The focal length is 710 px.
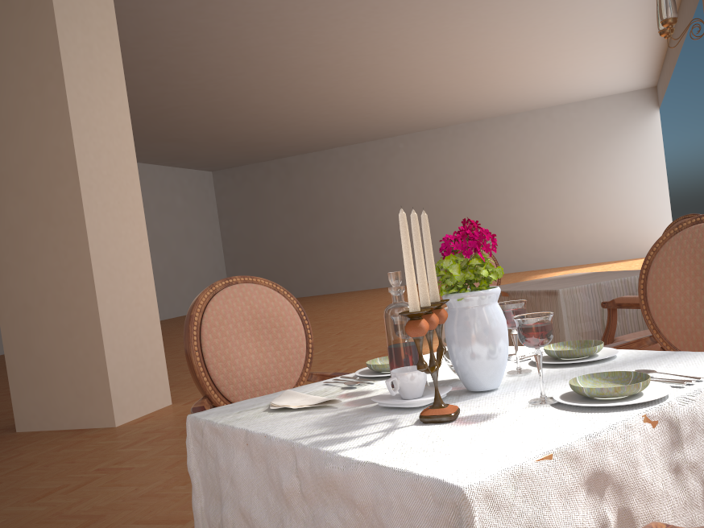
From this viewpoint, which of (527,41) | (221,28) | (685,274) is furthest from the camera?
(527,41)

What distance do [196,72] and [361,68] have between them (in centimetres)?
269

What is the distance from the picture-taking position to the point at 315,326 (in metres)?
10.6

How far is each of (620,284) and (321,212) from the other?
1702 cm

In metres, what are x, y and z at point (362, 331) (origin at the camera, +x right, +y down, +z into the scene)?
(0.13, 0.85, 9.00)

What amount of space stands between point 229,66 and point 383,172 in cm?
909

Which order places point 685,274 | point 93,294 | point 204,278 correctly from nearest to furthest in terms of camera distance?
point 685,274, point 93,294, point 204,278

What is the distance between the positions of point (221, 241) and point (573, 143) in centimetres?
1029

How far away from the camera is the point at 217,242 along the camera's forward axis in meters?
21.0

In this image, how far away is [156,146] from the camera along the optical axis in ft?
53.1

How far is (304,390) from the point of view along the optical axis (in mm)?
1483

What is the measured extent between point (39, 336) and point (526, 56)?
393 inches

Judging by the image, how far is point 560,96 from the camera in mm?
16677

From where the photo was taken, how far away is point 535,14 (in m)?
10.2

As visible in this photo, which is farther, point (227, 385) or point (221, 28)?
point (221, 28)

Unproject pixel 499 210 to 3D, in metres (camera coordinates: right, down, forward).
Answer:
(3.78, -1.38, 18.38)

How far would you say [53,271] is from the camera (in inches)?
197

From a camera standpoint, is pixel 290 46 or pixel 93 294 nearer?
pixel 93 294

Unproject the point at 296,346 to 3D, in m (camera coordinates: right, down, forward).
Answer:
(-0.16, 0.24, 2.07)

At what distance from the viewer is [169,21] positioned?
8.57 meters

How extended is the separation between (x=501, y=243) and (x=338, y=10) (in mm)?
10584

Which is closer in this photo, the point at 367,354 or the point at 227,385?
the point at 227,385

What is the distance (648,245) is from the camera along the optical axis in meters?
17.2
